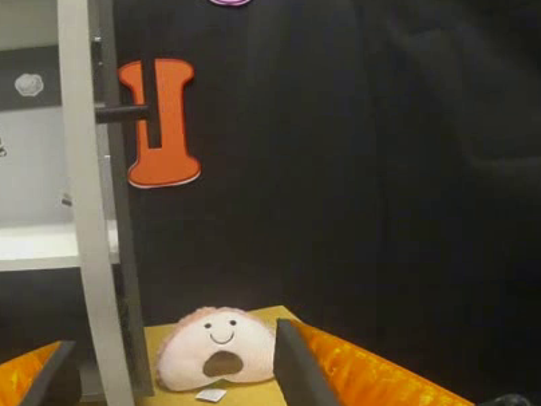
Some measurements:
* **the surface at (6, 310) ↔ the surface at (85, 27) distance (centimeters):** 74
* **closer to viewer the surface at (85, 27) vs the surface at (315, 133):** surface at (85, 27)
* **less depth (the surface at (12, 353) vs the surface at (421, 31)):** surface at (12, 353)
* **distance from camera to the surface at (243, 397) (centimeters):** 79
